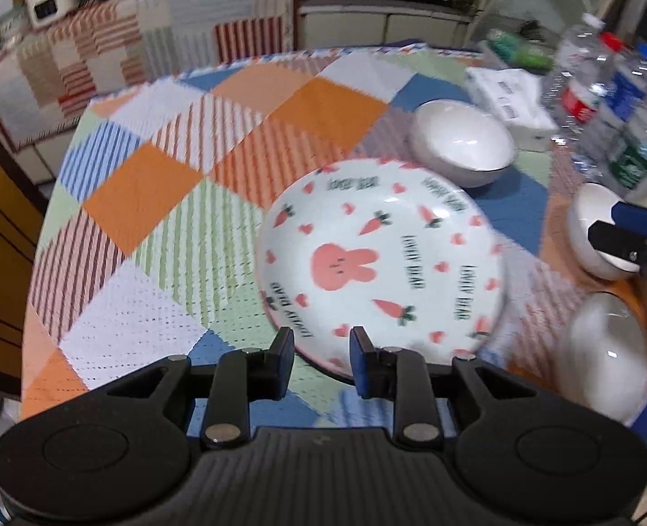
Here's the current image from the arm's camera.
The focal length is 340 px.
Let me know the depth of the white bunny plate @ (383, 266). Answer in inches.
Approximately 11.0 inches.
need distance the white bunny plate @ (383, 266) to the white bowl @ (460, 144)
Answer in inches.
Approximately 7.9 inches.
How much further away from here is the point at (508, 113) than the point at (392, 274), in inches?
Approximately 3.3 inches.
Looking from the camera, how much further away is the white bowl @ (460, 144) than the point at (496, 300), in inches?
Approximately 4.9 inches.
